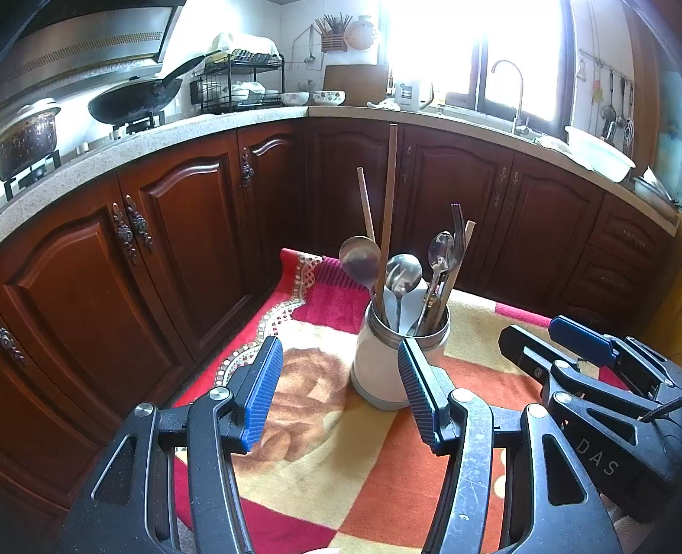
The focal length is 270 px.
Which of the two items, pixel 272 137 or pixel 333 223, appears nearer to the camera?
pixel 272 137

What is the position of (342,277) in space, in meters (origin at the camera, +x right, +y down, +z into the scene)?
(0.003, 0.000, 0.432)

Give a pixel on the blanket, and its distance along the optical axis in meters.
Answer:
[325,448], 0.252 meters

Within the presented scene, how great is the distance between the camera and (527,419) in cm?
6.2

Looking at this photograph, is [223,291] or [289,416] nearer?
[289,416]

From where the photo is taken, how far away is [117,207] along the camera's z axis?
0.419 meters

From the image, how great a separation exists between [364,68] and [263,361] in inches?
64.27

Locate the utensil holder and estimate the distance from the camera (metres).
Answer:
[388,365], 0.252 metres

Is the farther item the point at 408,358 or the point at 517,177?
the point at 517,177

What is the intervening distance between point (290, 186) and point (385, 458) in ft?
3.378

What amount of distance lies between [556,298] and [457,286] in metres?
0.483

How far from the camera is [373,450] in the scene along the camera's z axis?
252 millimetres

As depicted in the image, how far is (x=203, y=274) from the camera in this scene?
0.746m

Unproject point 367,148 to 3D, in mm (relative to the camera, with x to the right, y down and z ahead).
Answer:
(102, -495, 945)

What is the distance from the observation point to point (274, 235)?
1056 millimetres

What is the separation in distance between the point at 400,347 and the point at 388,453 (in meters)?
0.210

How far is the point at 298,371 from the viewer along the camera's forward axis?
33.8cm

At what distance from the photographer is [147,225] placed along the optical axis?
51.3cm

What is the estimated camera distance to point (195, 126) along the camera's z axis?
1.710 feet
